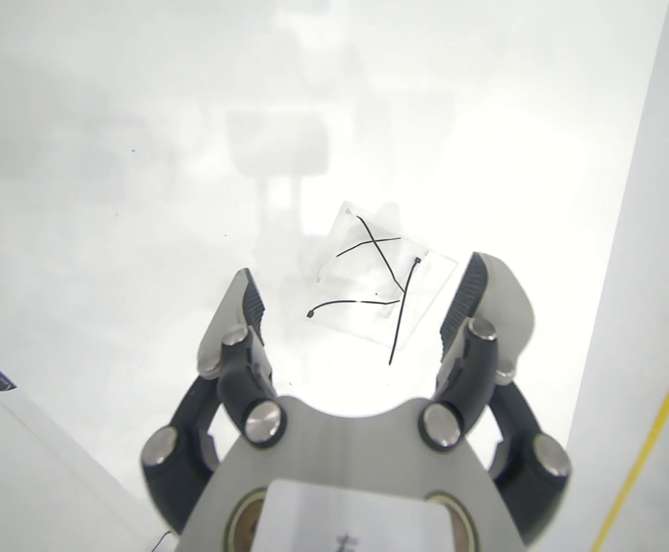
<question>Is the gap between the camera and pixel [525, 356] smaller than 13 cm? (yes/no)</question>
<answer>No.</answer>
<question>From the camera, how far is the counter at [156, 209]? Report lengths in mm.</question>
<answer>~177 mm.</answer>
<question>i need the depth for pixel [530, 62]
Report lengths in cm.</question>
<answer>~17.7 cm.</answer>
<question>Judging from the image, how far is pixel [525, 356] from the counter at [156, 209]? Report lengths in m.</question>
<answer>~0.406 m.</answer>
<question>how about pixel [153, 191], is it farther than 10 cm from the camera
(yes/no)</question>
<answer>Yes.</answer>
